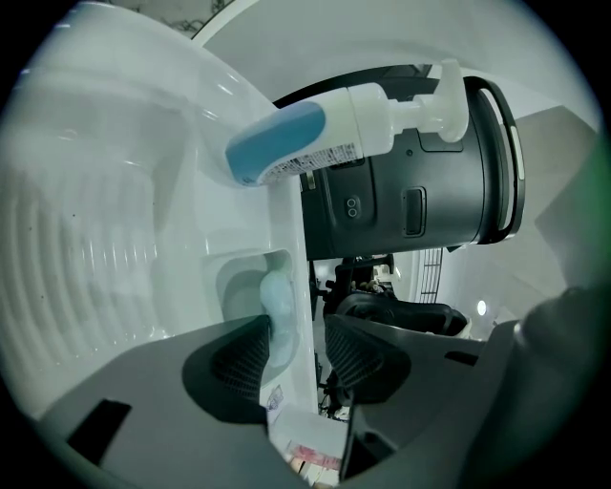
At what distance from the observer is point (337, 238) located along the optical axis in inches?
15.72

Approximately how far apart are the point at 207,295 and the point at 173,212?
0.196 ft

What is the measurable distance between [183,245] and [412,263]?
5.884 metres

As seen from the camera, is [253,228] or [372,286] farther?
[372,286]

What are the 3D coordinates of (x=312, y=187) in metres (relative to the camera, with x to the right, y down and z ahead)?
(0.023, -0.151, 0.366)

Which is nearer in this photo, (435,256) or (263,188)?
(263,188)

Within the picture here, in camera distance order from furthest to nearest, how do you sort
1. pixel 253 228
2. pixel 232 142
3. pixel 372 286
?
pixel 372 286 > pixel 253 228 > pixel 232 142

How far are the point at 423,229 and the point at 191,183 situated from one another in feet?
1.461

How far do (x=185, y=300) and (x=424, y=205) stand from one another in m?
0.443

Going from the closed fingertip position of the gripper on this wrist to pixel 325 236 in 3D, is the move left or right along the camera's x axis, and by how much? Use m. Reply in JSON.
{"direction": "right", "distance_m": 0.052}

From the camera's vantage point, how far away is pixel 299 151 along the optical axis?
0.073m

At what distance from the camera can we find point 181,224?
73mm

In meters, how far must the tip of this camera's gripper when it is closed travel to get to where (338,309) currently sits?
0.740

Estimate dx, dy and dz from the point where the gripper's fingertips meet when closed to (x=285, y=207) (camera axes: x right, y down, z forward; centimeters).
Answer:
(-2.7, -9.2, 3.6)

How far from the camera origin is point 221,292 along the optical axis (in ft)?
0.318

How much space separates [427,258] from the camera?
417.6 cm

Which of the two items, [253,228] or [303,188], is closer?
[253,228]

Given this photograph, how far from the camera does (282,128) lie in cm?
6.7

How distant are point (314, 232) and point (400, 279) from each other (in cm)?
562.8

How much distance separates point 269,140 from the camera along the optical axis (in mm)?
73

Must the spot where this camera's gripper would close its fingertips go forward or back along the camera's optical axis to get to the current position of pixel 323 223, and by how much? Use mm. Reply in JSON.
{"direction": "forward", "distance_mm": 284}

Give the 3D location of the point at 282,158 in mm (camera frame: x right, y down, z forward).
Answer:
(-13, -51, 78)

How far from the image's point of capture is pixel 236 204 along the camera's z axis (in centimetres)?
10.7

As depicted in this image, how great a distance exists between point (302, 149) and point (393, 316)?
88.9 cm

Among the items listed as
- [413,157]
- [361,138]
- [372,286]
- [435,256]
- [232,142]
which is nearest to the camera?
[361,138]

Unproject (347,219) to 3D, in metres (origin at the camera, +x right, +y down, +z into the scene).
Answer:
(0.116, -0.067, 0.367)

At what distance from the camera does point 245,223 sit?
11.4cm
